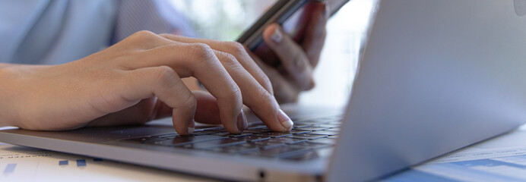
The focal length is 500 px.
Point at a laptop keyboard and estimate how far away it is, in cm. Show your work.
Pixel: (258, 140)
Opposite edges: (121, 140), (337, 136)
Size in the image = sqrt((337 - 121)^2 + (140 - 136)^2) = 216 px
Actual size ≈ 14.0 cm
Distance = focal length * actual size / size in the image = 500 * 14.0 / 216 = 32.4 cm
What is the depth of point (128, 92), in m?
0.371
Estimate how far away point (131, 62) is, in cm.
39.0
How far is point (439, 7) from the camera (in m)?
0.287
